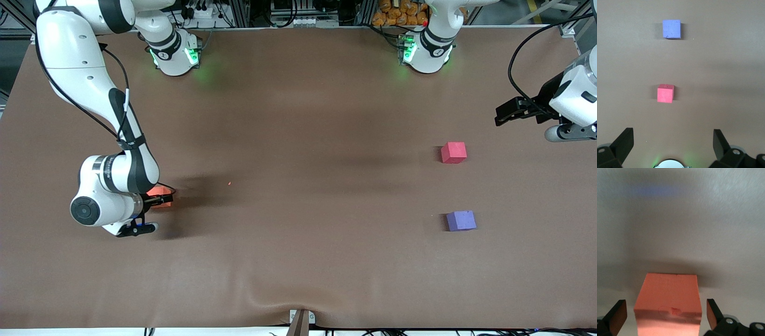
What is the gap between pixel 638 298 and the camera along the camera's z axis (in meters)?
0.126

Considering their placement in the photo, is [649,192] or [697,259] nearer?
[649,192]

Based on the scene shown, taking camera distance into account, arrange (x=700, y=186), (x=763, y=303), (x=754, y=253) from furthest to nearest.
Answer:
(x=763, y=303)
(x=754, y=253)
(x=700, y=186)

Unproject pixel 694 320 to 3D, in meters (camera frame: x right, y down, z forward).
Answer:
(0.011, 0.060, 0.118)

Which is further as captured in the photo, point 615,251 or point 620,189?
point 615,251

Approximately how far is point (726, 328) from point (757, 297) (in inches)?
4.06

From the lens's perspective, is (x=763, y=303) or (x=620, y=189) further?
(x=763, y=303)

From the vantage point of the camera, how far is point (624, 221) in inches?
5.45

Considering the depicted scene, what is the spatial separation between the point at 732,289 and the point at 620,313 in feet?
0.433

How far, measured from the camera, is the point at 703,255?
154mm

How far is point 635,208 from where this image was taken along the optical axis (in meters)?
0.133

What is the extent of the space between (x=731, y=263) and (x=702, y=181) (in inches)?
3.63

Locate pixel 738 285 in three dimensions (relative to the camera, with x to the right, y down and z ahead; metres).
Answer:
(0.071, 0.042, 0.171)

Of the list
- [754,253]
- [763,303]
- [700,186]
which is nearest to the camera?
[700,186]

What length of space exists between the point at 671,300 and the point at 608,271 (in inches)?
3.62

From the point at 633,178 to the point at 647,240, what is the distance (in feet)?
0.198

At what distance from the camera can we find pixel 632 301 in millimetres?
184

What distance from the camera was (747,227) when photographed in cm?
14.0

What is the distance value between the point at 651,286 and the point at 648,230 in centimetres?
5.9

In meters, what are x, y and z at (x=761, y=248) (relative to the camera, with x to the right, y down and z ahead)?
(0.087, -0.004, 0.150)

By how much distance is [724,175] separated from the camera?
0.121m

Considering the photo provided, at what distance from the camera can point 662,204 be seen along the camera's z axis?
5.19 inches

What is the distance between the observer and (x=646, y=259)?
0.157 metres
